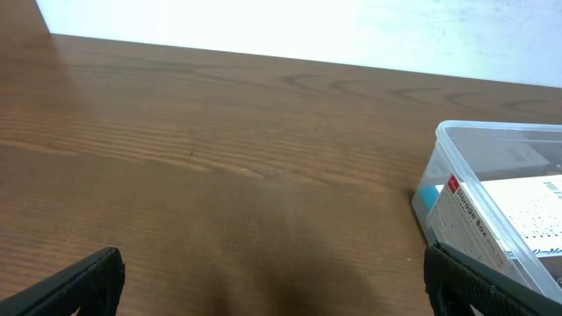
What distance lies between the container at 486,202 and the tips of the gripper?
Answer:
16.7 centimetres
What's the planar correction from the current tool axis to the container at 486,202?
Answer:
right 13.8 centimetres, then down 3.8 centimetres
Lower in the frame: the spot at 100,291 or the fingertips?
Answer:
the spot at 100,291
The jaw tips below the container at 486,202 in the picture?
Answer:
yes
